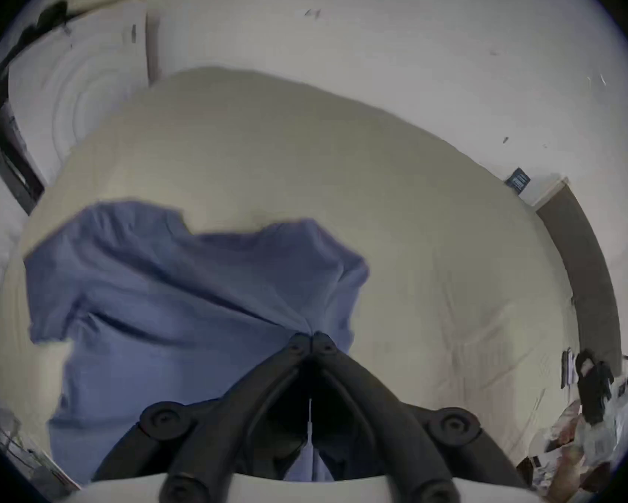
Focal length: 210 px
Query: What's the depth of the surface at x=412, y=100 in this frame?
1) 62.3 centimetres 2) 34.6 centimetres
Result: 1
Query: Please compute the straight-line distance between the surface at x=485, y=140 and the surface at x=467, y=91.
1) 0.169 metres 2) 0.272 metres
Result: 2
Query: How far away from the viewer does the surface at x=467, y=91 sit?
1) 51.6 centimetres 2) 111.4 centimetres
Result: 1
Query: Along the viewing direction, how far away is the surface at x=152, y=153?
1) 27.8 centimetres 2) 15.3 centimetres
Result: 1
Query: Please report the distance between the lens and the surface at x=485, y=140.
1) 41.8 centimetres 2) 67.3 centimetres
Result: 2
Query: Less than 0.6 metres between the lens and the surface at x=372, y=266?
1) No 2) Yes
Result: 2
